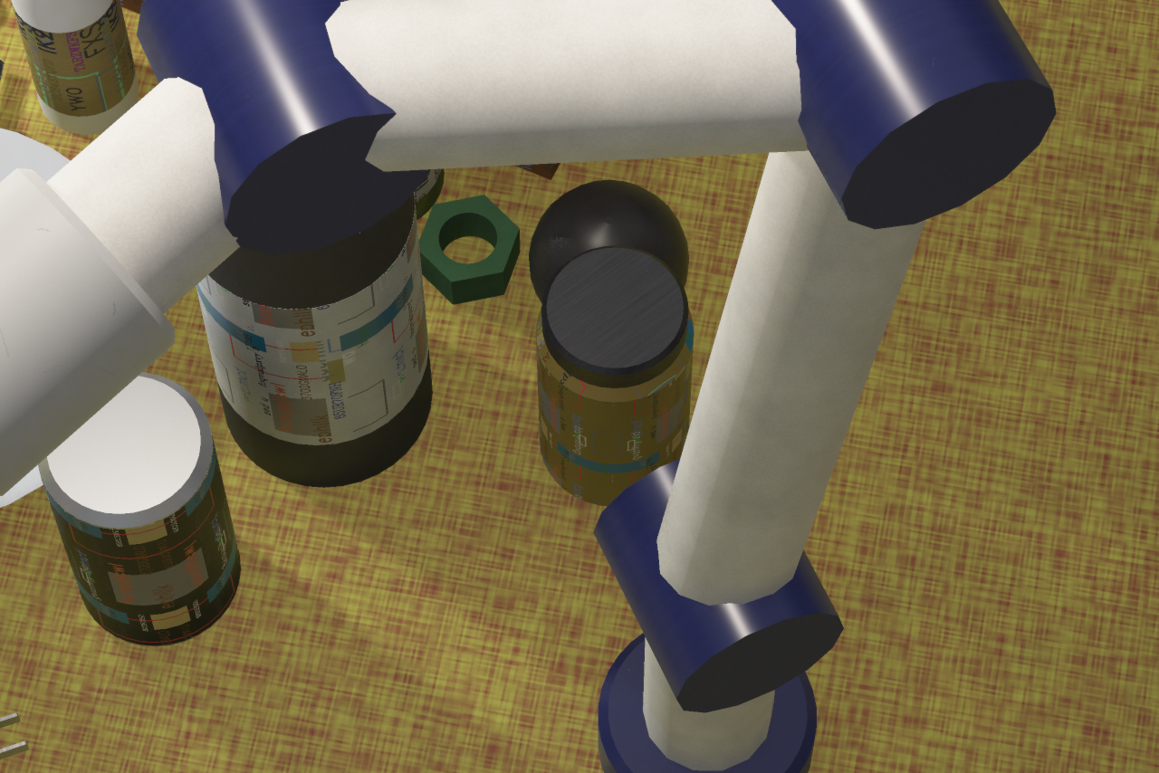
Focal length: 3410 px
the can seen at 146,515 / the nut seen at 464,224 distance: 24 cm.
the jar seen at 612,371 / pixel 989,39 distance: 41 cm.
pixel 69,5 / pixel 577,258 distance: 25 cm.
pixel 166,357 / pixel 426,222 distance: 13 cm.
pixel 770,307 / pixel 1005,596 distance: 40 cm.
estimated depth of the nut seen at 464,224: 145 cm.
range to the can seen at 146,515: 127 cm.
